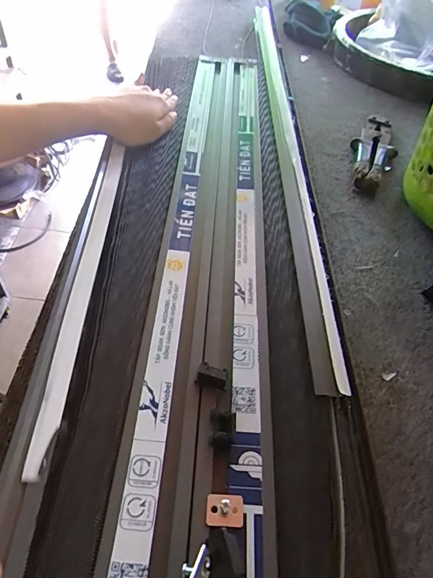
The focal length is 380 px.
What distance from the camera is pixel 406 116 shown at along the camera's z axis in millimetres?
622

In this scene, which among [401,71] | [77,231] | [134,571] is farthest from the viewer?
[401,71]

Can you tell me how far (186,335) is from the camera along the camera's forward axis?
29.9 centimetres

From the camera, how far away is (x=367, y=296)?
0.37 meters

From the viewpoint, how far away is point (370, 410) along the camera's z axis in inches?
11.50

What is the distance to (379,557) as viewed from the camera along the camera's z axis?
0.24 metres

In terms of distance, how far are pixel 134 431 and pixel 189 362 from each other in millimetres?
60

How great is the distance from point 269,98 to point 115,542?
57.3cm

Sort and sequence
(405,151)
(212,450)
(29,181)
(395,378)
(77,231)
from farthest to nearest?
(29,181) > (405,151) > (77,231) > (395,378) > (212,450)

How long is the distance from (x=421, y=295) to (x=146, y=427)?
11.08 inches

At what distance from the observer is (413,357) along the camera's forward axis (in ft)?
1.06

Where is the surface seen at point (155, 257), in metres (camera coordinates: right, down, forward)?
(-0.055, -0.028, 0.349)

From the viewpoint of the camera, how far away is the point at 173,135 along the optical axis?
18.96 inches

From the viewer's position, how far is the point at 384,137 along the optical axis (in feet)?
1.76

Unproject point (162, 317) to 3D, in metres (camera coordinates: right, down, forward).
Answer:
(-0.043, 0.023, 0.307)

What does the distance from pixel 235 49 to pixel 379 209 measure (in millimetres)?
481

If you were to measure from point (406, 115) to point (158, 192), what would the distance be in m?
0.46

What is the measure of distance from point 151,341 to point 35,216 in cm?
178.4

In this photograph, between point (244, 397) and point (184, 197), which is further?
point (184, 197)

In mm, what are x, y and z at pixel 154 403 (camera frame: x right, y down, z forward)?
(-42, 78, 261)

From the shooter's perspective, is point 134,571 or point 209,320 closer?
point 134,571

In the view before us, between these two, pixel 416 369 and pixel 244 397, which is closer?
pixel 244 397

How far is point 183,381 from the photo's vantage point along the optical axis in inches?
10.78
